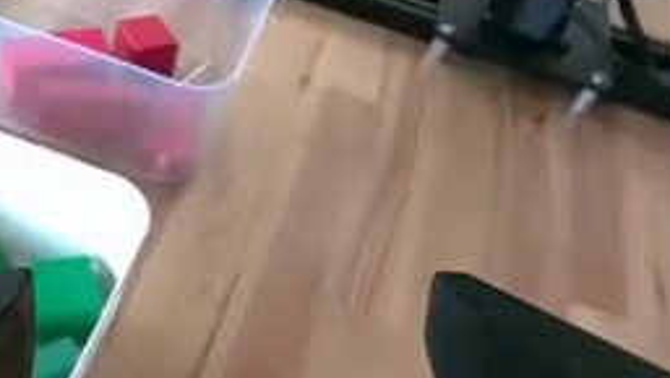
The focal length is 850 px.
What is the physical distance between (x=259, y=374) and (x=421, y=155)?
0.662 ft

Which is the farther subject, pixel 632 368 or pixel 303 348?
pixel 303 348

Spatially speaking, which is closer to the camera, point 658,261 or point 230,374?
point 230,374

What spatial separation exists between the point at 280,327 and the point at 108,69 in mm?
157

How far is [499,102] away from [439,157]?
0.083m

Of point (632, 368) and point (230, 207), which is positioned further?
point (230, 207)

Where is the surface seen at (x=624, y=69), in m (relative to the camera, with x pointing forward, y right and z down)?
(0.636, 0.197, -0.084)

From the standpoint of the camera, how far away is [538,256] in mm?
517

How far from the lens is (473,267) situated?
49.7 cm

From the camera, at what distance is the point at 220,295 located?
1.410 feet

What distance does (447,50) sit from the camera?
0.633 m

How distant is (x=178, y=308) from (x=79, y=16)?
23.2cm

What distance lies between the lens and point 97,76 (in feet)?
1.382

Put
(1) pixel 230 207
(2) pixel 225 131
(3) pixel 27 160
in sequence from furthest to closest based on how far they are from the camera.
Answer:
(2) pixel 225 131, (1) pixel 230 207, (3) pixel 27 160

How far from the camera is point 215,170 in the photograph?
0.488m

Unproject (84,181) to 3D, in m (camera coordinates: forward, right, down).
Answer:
(0.355, -0.109, -0.003)

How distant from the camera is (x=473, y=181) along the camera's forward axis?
547mm

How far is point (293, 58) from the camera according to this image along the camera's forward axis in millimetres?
581

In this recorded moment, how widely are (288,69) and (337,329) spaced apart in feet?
0.674

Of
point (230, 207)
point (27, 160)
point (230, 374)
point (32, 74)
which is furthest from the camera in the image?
point (230, 207)

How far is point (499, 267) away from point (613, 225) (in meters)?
0.094

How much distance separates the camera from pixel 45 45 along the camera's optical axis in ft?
1.350

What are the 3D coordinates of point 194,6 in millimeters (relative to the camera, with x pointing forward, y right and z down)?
(583, -99, -128)
